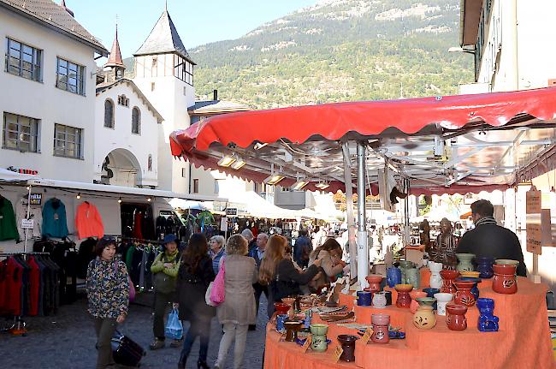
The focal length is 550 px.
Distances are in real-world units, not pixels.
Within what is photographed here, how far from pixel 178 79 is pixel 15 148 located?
96.1ft

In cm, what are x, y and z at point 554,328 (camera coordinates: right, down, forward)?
(248, 129, 497)

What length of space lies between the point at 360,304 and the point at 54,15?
2241 cm

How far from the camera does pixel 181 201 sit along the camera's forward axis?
62.6 feet

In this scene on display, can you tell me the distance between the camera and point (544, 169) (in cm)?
806

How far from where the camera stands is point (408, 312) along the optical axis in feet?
13.7

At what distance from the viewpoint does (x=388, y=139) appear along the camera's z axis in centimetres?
550

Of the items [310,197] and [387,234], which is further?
[310,197]

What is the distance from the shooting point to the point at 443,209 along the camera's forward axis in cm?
2900

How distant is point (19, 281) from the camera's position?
9445 millimetres

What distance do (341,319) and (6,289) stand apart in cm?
708

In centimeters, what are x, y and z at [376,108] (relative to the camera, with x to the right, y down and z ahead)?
(70, -54, 394)

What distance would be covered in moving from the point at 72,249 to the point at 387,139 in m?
9.47

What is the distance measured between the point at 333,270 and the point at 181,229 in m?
10.4

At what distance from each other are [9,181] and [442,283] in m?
8.92

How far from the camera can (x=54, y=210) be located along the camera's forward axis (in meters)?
12.7

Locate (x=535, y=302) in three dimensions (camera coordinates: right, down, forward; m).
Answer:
(1.96, 0.90, 4.24)

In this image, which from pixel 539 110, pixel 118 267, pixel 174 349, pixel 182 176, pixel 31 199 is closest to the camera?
pixel 539 110

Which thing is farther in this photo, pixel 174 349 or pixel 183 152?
pixel 174 349

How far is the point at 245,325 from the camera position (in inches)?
251

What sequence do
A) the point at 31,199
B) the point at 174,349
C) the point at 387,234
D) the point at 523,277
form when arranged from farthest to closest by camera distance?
the point at 387,234, the point at 31,199, the point at 174,349, the point at 523,277

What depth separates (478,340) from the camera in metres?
3.63

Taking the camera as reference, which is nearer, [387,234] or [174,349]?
[174,349]
